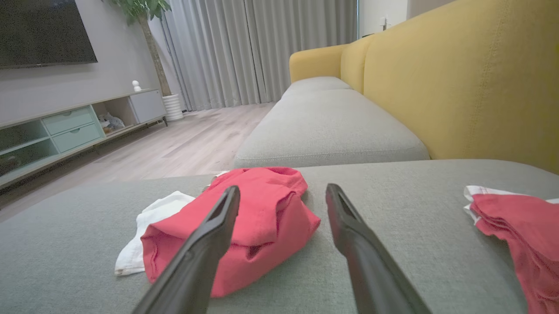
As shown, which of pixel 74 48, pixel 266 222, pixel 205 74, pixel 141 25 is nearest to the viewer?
pixel 266 222

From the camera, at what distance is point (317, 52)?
2463 millimetres

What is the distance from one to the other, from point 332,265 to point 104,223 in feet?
1.122

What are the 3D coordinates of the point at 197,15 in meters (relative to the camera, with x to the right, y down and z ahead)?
(-1.230, -2.374, 3.146)

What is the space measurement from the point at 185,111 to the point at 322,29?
102.11 inches

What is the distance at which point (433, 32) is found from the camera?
570 mm

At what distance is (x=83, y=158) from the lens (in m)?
2.078

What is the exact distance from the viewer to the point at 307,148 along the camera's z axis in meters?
0.603

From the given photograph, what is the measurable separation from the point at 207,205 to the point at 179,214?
2.9 centimetres

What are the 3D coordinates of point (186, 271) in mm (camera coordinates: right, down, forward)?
(-28, 29, 64)

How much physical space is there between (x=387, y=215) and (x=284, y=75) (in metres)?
3.526

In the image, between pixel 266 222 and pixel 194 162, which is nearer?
pixel 266 222

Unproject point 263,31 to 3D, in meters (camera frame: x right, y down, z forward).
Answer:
(-0.237, -2.121, 3.143)

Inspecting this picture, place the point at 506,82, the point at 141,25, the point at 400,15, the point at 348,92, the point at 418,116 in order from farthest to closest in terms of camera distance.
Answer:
the point at 141,25 → the point at 400,15 → the point at 348,92 → the point at 418,116 → the point at 506,82

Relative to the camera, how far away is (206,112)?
11.236ft

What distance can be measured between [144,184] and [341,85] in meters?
1.656

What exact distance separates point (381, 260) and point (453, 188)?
1.038 feet

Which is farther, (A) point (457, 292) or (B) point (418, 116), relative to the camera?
(B) point (418, 116)

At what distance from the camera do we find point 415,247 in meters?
0.213

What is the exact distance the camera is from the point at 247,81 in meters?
3.497

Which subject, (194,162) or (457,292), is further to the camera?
(194,162)

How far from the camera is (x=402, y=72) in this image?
77.1cm

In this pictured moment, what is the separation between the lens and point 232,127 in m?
2.352
